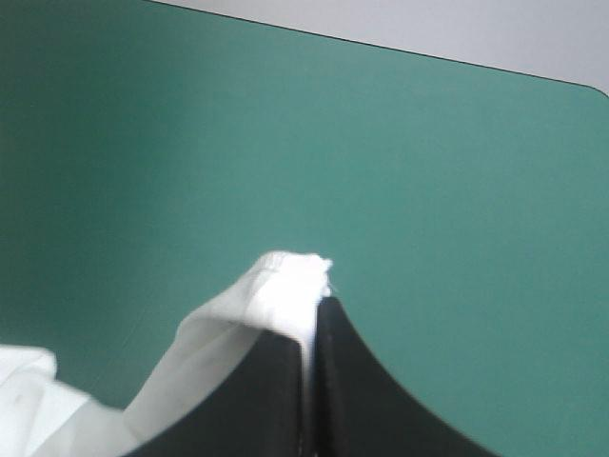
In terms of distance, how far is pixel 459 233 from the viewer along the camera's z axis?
395 mm

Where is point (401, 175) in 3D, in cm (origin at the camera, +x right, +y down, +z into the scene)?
(8.6, -2.7, 41.4)

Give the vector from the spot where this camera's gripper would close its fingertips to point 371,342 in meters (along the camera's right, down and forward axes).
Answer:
(0.049, 0.067, 0.223)

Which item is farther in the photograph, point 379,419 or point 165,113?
point 165,113

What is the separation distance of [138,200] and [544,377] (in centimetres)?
33.4

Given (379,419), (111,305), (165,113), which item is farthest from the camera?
(165,113)

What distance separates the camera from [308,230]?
0.379m

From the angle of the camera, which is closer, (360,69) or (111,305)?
(111,305)

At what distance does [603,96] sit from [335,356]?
1.721 feet

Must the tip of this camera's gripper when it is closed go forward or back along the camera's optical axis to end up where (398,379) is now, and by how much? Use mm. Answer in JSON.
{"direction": "forward", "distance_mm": 213}

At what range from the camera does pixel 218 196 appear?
382mm

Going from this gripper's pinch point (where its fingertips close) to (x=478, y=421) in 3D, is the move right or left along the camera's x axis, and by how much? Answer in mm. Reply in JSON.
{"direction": "right", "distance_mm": 120}

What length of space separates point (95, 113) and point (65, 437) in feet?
0.817

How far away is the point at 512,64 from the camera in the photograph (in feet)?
1.600

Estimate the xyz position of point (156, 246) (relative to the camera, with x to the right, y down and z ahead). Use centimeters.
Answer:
(-11.1, 3.0, 35.6)

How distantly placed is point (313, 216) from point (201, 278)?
0.102m

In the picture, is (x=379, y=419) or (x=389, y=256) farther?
(x=389, y=256)

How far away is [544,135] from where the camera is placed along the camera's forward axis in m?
0.456

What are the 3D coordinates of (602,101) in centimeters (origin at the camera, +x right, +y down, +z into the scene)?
(30.8, -10.8, 48.8)

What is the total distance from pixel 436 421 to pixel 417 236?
329 mm

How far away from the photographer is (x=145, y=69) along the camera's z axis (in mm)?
428

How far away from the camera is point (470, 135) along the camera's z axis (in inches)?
17.51

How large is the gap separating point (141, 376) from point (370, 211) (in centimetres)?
21.2

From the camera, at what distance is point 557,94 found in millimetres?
483

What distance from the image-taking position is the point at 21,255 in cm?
33.8

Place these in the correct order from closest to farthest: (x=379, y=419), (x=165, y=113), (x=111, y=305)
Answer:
(x=379, y=419) → (x=111, y=305) → (x=165, y=113)

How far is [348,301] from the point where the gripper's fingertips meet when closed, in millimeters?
240
